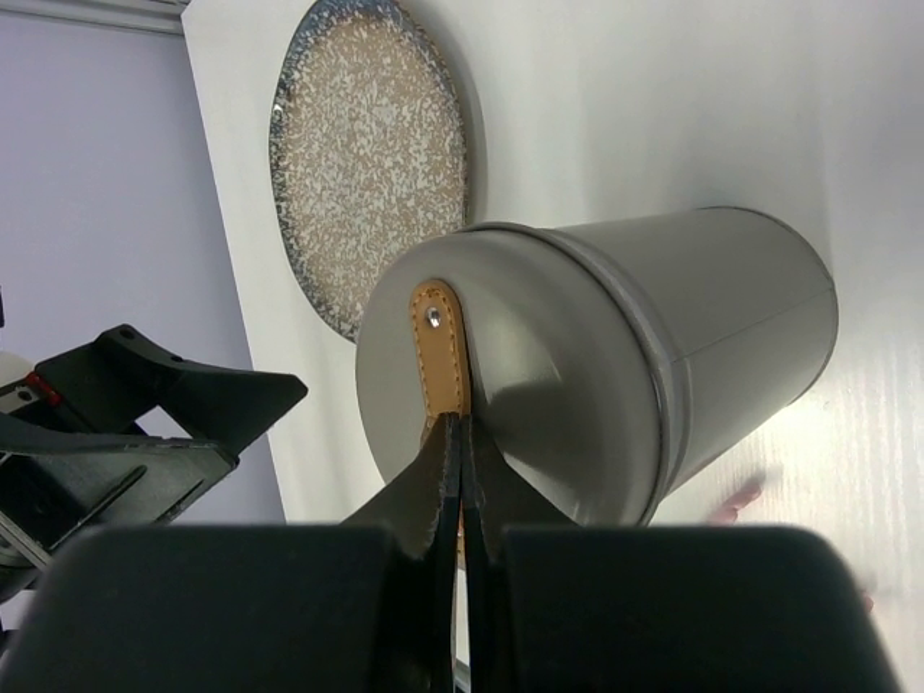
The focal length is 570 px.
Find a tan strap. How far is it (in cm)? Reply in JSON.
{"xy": [438, 354], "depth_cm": 14.2}
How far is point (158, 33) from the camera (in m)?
0.69
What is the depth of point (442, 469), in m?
0.10
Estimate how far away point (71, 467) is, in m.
0.23
